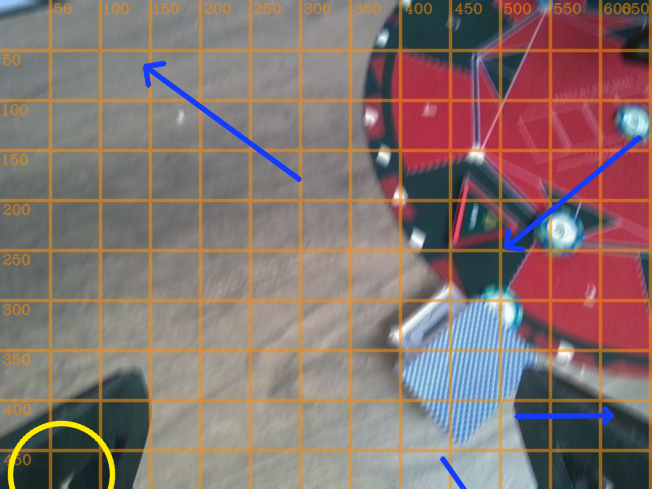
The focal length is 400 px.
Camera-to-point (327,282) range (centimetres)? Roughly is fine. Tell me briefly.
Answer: Around 33 centimetres.
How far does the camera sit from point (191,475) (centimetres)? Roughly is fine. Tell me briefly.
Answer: Looks like 29 centimetres.
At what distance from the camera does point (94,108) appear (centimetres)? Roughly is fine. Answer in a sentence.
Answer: It's about 36 centimetres away.
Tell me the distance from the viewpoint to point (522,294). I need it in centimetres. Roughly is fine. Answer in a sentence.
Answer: The camera is 34 centimetres from point (522,294).
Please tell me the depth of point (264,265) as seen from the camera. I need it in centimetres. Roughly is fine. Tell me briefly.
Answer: About 33 centimetres.
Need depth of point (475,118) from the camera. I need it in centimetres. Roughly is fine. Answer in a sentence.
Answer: Point (475,118) sits about 38 centimetres away.
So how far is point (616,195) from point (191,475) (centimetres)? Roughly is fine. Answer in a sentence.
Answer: My estimate is 44 centimetres.
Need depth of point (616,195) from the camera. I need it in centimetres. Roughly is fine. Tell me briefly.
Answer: About 37 centimetres.
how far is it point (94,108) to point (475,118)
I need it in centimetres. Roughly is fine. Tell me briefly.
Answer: ~36 centimetres
